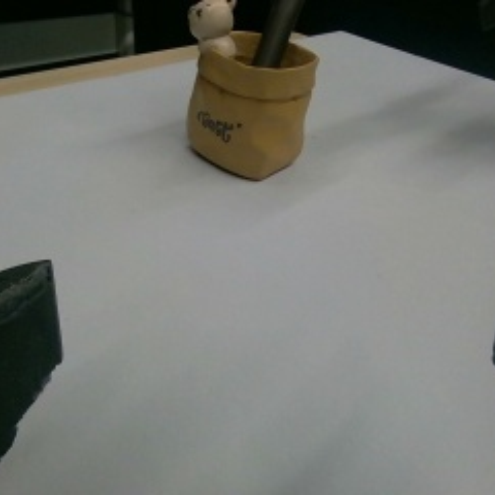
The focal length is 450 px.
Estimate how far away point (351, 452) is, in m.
0.165
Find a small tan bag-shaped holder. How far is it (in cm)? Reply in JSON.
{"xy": [250, 100], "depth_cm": 27.3}
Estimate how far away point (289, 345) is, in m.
0.201
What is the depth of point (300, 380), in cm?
18.7
